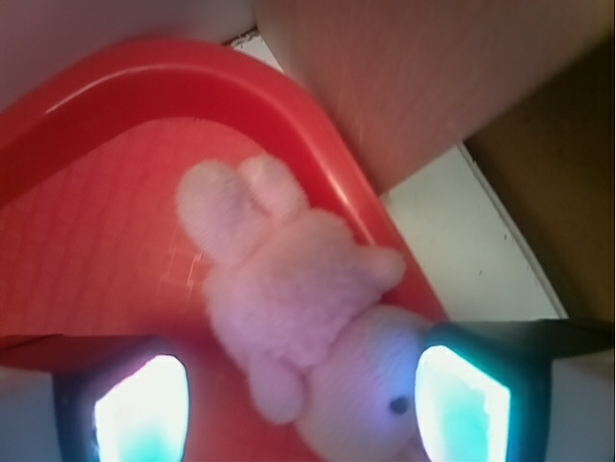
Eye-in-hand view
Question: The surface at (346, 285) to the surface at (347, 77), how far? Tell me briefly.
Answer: It's about 4.8 cm.

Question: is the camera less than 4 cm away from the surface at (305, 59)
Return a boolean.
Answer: False

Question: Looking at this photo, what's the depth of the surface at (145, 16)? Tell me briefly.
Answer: 8.7 cm from the camera.

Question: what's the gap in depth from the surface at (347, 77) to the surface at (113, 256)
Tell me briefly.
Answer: The gap is 2.3 cm.

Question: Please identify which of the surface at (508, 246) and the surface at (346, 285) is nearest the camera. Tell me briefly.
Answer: Looks like the surface at (346, 285).

